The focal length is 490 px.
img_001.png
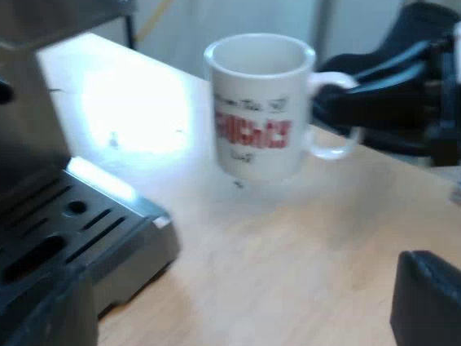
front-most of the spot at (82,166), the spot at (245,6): The spot at (82,166)
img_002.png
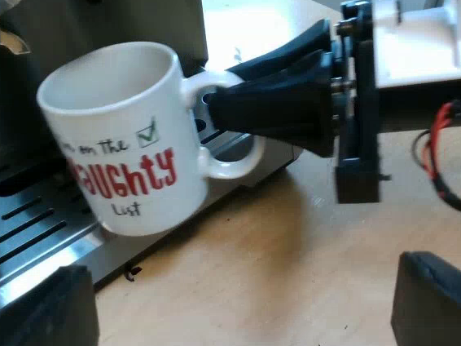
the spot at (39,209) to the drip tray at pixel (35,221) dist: 9 mm
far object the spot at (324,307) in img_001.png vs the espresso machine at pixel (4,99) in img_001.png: The spot at (324,307) in img_001.png
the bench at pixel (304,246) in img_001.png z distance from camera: 476 mm
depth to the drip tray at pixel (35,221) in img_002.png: 335 mm
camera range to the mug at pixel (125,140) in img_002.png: 257 mm
